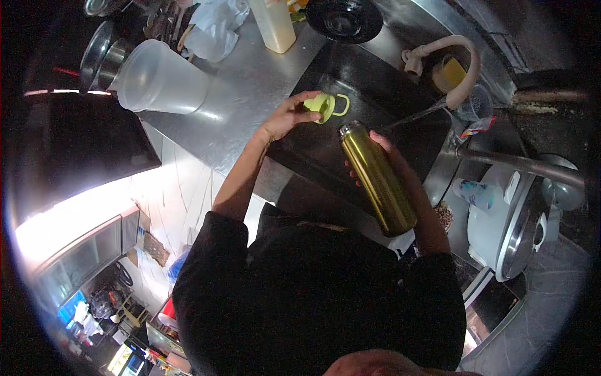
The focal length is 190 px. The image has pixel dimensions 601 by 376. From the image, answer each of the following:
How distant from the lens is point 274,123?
1.142 feet

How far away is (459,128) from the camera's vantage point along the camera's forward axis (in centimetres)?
45.1

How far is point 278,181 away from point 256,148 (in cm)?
18.0

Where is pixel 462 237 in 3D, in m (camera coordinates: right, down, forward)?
(0.612, 0.213, 0.543)

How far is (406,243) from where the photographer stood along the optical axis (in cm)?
53.5

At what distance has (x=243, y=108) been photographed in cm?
46.4

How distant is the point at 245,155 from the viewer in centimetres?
35.1

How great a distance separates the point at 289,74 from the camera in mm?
453

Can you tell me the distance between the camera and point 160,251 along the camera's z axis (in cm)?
178.6

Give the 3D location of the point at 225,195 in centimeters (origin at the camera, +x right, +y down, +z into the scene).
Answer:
(-15.3, 2.2, 34.1)

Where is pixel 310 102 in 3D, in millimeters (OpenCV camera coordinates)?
(9, -164, 369)

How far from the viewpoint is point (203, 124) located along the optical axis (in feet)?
1.562

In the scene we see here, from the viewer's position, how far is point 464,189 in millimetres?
434
